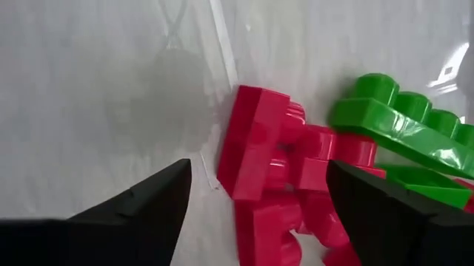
(1) Working leftmost-first in the camera view, which should be grasped before the other, the red block @ (255, 144) or the green block @ (397, 121)?
A: the red block
B: the green block
Solution: A
(2) If the aim is to nudge the green block @ (397, 121) so it ends up nearer the red block @ (255, 144), should the gripper contact the green block @ (397, 121) on its right or left side from the camera's perspective?
A: right
B: left
Solution: A
